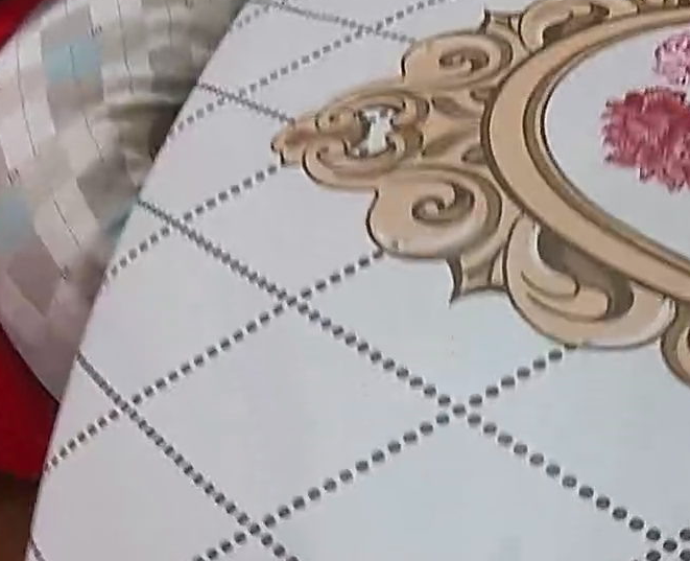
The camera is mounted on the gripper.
The range from the camera to the spot at pixel 255,47 is 27.8 centimeters.
The range from the camera to the spot at pixel 614,110 is 19.8 centimeters.
The range from the camera to the spot at pixel 565,387 is 15.2 centimeters.
The range from the camera to the spot at pixel 262,560 is 15.3 centimeters.
The range from the camera to the spot at pixel 608,506 is 13.3 centimeters.
The range from the camera to the spot at pixel 614,266 is 16.6 centimeters.
The camera sees the spot at pixel 394,341 at a depth of 17.5 centimeters.
In the real scene, the spot at pixel 614,266 and the spot at pixel 608,506 are separated by 6.8 centimeters, point to point.
